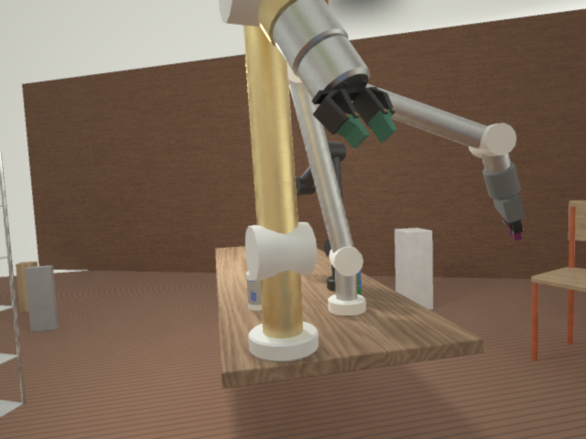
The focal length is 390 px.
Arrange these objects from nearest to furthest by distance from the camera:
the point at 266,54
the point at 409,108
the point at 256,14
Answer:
the point at 256,14 < the point at 266,54 < the point at 409,108

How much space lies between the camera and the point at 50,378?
215.6 centimetres

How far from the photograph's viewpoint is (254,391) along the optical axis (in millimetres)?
1925

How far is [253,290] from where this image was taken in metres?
1.046

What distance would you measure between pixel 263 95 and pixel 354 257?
1.464ft

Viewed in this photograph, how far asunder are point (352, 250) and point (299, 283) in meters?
0.236

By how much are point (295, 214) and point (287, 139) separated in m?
0.145

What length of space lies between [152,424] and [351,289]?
1247mm

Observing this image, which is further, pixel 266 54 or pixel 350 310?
pixel 350 310

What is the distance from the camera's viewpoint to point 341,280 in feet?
3.227

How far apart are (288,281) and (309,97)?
455mm

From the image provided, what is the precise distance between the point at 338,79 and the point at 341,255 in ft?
1.968

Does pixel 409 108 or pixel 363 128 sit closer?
pixel 363 128

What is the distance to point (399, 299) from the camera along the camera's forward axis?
3.600 ft

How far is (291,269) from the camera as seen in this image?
74.9 centimetres

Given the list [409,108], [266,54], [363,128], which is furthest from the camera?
[409,108]

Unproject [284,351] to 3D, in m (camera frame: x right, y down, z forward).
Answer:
(-0.016, 0.245, 0.728)

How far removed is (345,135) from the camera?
42.0cm

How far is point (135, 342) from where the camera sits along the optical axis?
8.608 feet

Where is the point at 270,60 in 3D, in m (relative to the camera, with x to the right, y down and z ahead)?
(-0.042, -0.301, 0.744)

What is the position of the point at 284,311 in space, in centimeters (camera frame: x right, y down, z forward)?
(-1.7, 17.6, 75.2)

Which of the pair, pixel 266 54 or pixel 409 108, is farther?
pixel 409 108

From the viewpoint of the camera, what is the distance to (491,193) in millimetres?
969
